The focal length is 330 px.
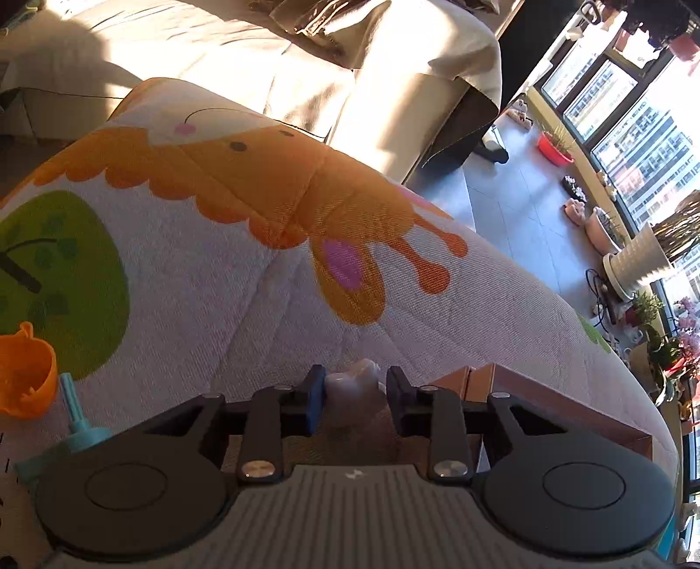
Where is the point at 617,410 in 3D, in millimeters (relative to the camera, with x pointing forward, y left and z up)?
(242, -275, -118)

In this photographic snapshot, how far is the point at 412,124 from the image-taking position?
2.158ft

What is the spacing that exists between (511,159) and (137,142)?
6.549 ft

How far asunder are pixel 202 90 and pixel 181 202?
22.3 centimetres

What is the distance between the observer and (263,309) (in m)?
0.177

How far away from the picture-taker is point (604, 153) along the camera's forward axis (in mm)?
1973

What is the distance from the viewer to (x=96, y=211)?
16.2 cm

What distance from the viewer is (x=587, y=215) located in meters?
1.678

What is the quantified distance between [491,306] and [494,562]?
223mm

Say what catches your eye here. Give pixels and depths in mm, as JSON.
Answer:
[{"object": "small pale toy", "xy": [353, 380], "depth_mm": 135}]

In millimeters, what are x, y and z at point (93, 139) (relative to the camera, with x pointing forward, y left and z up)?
(187, 221, 134)

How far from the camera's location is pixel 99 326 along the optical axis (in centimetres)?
13.8

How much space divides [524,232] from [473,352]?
1367 mm

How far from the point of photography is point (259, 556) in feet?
0.117

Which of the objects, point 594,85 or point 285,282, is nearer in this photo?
point 285,282

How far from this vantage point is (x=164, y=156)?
20.0 cm

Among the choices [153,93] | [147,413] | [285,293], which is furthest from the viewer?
[153,93]

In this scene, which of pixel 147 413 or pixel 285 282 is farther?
pixel 285 282
